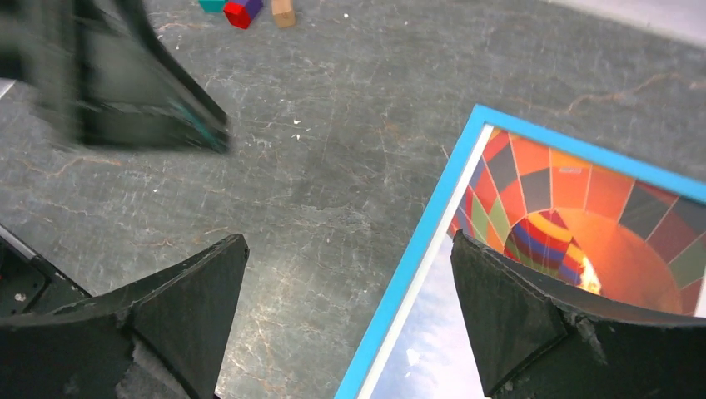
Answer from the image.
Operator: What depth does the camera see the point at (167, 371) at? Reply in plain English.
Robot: The z-distance from the camera to the point at (167, 371) is 8.5cm.
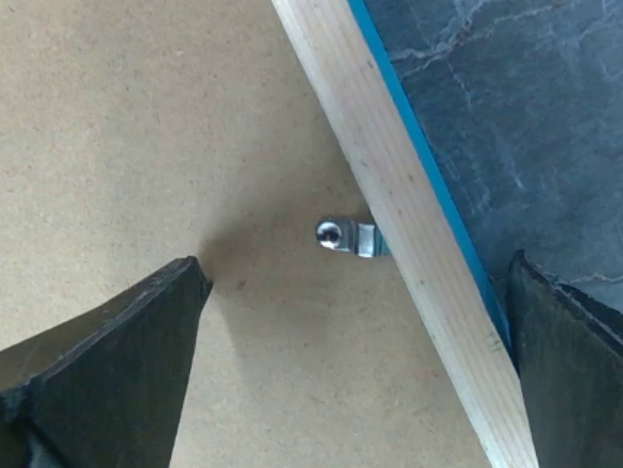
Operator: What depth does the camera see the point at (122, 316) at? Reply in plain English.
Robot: The z-distance from the camera to the point at (122, 316) is 10.6cm.
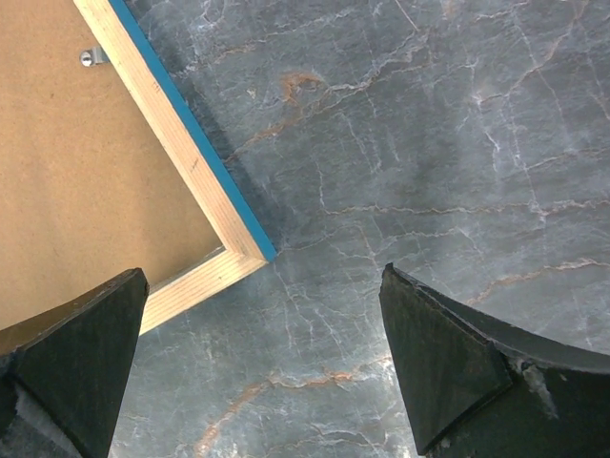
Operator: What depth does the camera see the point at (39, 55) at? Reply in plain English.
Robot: The z-distance from the camera to the point at (39, 55) is 19.7cm.
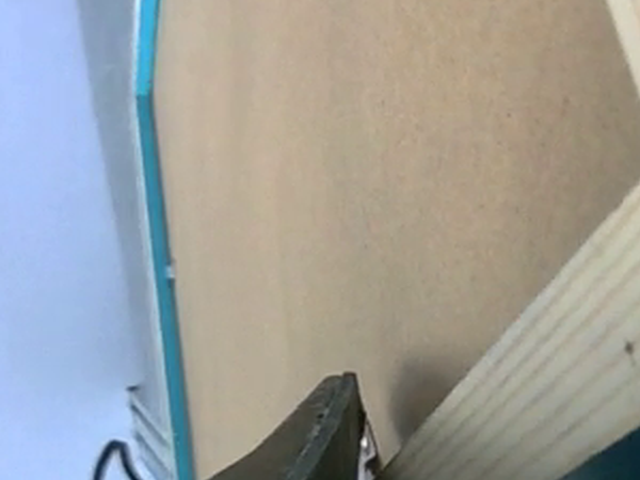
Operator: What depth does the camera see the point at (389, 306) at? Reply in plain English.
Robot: The z-distance from the camera to the point at (389, 306) is 17.4cm.
